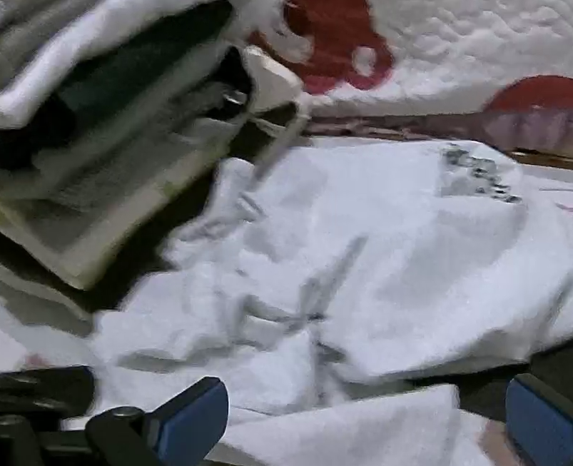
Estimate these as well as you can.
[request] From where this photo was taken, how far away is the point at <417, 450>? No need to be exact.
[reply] about 28 centimetres
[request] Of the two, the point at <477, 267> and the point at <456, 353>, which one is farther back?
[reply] the point at <477, 267>
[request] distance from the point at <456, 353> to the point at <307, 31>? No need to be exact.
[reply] about 47 centimetres
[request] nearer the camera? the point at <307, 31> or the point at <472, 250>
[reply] the point at <472, 250>
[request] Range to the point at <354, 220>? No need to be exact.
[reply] about 43 centimetres
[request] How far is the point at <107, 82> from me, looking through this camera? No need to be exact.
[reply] about 38 centimetres
